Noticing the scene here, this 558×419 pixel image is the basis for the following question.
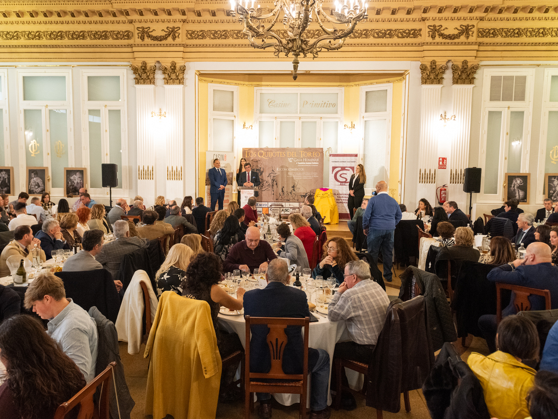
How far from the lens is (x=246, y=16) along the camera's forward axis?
523 centimetres

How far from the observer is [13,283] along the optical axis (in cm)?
404

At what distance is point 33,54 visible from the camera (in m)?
10.9

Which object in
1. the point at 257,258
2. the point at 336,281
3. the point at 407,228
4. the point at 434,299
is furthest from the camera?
the point at 407,228

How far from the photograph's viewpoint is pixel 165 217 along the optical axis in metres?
7.54

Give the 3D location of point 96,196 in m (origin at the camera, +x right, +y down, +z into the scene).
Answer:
(-4.92, -0.35, 11.13)

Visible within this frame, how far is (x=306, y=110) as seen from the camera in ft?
40.9

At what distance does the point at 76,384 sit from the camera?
6.16 feet

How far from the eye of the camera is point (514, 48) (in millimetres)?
9873

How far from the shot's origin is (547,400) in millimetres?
1395

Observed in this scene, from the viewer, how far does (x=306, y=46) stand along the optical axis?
18.1 ft

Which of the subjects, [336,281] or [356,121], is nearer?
[336,281]

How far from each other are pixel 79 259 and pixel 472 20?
10066 millimetres

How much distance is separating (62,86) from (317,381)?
10887 mm

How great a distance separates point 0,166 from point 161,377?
10.9 metres

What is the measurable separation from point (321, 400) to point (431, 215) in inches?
260

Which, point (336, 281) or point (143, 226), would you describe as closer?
point (336, 281)

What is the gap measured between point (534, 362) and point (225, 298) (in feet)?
6.70

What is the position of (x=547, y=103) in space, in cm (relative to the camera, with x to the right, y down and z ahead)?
(662, -260, 997)

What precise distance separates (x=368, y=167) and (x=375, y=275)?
8.34m

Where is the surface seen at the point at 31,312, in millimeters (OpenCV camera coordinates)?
(-1898, 786, 3169)

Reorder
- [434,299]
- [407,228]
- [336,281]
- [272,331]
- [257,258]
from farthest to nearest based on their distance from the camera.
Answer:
1. [407,228]
2. [257,258]
3. [336,281]
4. [434,299]
5. [272,331]
